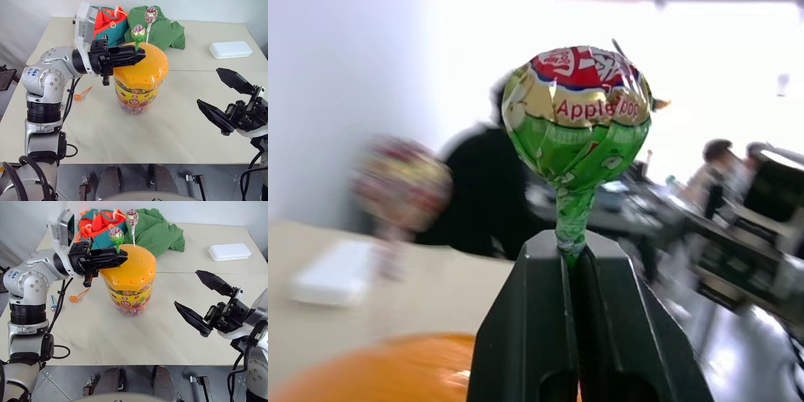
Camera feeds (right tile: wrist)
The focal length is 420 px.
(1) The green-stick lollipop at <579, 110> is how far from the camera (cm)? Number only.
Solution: 7.5
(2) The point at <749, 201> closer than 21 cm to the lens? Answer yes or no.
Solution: No
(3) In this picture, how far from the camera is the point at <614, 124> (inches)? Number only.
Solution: 3.0
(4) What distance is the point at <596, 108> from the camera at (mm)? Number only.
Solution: 75
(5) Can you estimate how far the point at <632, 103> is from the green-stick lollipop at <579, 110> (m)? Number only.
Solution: 0.011
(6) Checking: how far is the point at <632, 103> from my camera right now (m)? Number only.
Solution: 0.078
